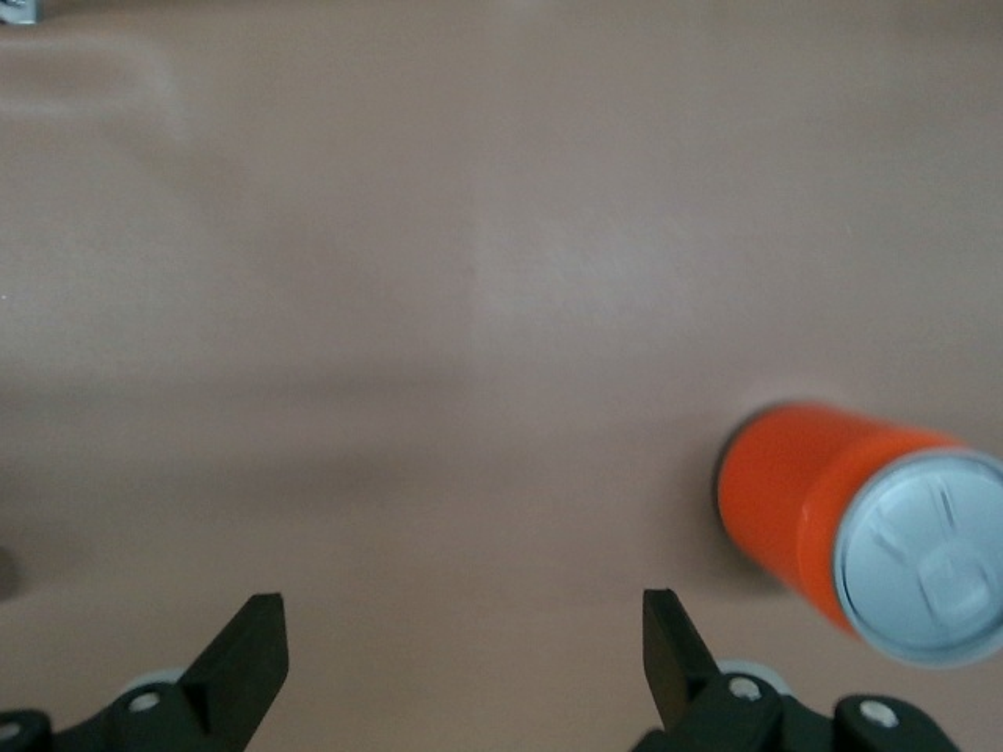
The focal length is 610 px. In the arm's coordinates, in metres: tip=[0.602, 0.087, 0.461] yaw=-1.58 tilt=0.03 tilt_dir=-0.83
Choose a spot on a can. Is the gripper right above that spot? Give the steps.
Can: pixel (875, 516)
Spot straight below the gripper: (480, 393)
Error right in the picture ≈ 0.296 m
Error up in the picture ≈ -0.073 m
Picture right, in the arm's axes = (cos(yaw), sin(yaw)) = (cos(-1.58), sin(-1.58)) = (-0.009, -1.000)
Picture up, in the arm's axes = (-sin(yaw), cos(yaw)) = (1.000, -0.009)
Move = error right · picture right + error up · picture up = 0.296 · (-0.009, -1.000) + (-0.073) · (1.000, -0.009) = (-0.076, -0.295) m
Goal = tip + move = (0.602, 0.087) + (-0.076, -0.295) = (0.526, -0.208) m
Distance to move = √((-0.076)² + (-0.295)²) = 0.305 m
Lined up (within 0.02 m)? 0.305 ≥ 0.02, so no
